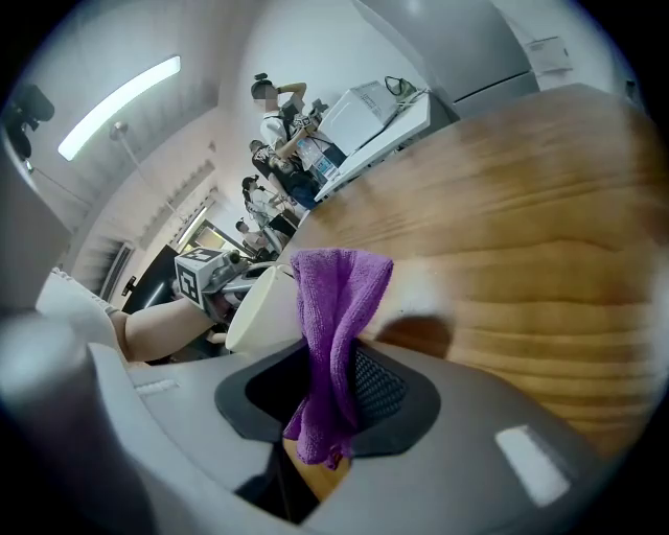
[request] Is pixel <343, 300> in excess of 3 inches from the lens? Answer yes or no.
[reply] yes
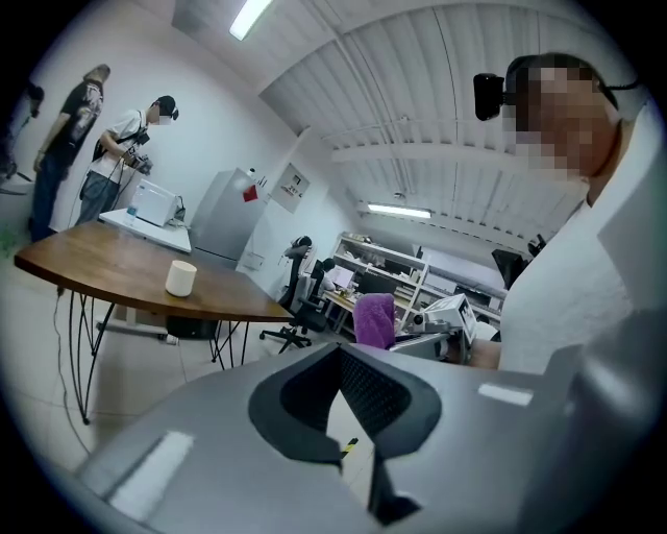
[request] Is pixel <368, 142> in excess of 200 inches from the lens? Answer yes or no.
[reply] no
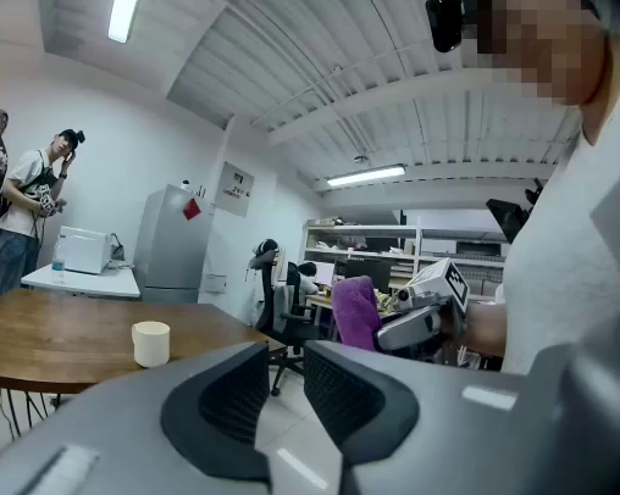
[request] Is pixel <342, 238> in excess of 300 inches from the lens? Answer yes or no.
[reply] no
